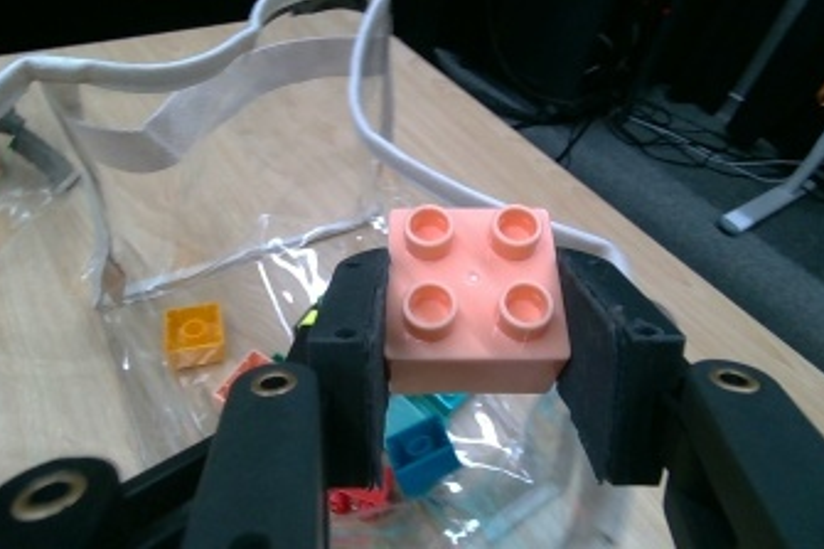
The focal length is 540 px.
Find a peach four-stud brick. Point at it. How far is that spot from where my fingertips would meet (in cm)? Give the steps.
Where the fingertips would meet: pixel (467, 285), depth ≈ 11.2 cm
Peach four-stud brick: pixel (478, 340), depth ≈ 8.9 cm
Ahead = object depth - fingertip depth = 8.9 - 11.2 = -2.3 cm
Right of the fingertips ≈ 0.0 cm
Down from the fingertips ≈ 0.8 cm
Total distance = √(ahead² + right² + down²) = √((-2.3)² + 0.0² + 0.8²) = 2.4 cm
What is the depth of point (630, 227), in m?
0.491
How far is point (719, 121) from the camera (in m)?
2.102
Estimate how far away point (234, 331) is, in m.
0.348
